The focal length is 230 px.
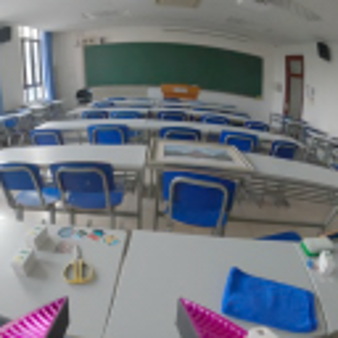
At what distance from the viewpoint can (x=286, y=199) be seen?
2755 mm

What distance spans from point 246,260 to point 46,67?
7492 millimetres

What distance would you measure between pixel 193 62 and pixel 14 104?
5.15 metres

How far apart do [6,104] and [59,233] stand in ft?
16.61

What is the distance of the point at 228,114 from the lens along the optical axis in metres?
3.68

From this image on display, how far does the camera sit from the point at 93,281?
0.52 metres

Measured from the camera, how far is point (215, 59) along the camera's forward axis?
657.0 centimetres

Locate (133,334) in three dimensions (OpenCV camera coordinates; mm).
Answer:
(-63, 348, 398)

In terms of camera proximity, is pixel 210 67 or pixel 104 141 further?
pixel 210 67

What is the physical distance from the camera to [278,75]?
21.384 ft

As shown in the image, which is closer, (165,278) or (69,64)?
(165,278)

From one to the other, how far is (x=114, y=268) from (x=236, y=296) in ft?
1.10

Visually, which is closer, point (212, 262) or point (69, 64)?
point (212, 262)

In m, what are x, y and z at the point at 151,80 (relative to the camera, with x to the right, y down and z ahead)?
(-0.417, -2.756, 6.789)

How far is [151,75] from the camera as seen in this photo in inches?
264.75

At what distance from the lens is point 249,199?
266.0 cm

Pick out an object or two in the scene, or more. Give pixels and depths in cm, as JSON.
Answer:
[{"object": "blue chair", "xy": [199, 199], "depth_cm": 120.9}, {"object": "green blackboard", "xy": [172, 69], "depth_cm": 668.8}]

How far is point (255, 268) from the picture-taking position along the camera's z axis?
62.2 centimetres
